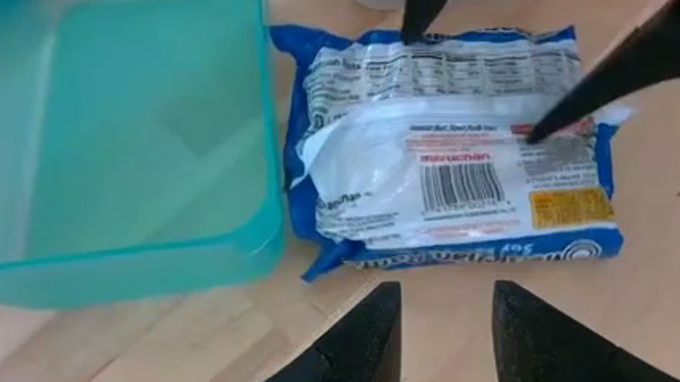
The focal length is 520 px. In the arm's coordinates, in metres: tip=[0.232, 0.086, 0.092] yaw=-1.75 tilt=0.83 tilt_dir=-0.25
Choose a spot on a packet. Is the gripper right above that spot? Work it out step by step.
Packet: pixel (425, 188)
Where the gripper would land: (405, 379)
Error right in the picture ≈ 0.007 m
Error up in the picture ≈ 0.068 m
Picture right, in the arm's axes = (cos(yaw), sin(yaw)) = (cos(-1.75), sin(-1.75)) = (-0.178, -0.984)
Picture up, in the arm's axes = (-sin(yaw), cos(yaw)) = (0.984, -0.178)
Move = error right · picture right + error up · picture up = 0.007 · (-0.178, -0.984) + 0.068 · (0.984, -0.178) = (0.066, -0.019) m
Target = tip + move = (0.232, 0.086) + (0.066, -0.019) = (0.298, 0.067) m
Distance to move = √(0.066² + (-0.019)²) = 0.069 m
Lined up (within 0.02 m)? 0.069 ≥ 0.02, so no
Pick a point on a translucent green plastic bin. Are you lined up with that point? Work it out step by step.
Translucent green plastic bin: pixel (82, 194)
Where the gripper would land: (405, 379)
Error right in the picture ≈ -0.142 m
Error up in the picture ≈ 0.077 m
Picture right, in the arm's axes = (cos(yaw), sin(yaw)) = (cos(-1.75), sin(-1.75)) = (-0.178, -0.984)
Picture up, in the arm's axes = (-sin(yaw), cos(yaw)) = (0.984, -0.178)
Move = error right · picture right + error up · picture up = -0.142 · (-0.178, -0.984) + 0.077 · (0.984, -0.178) = (0.101, 0.126) m
Target = tip + move = (0.232, 0.086) + (0.101, 0.126) = (0.333, 0.212) m
Distance to move = √(0.101² + 0.126²) = 0.161 m
Lined up (within 0.02 m)? 0.161 ≥ 0.02, so no
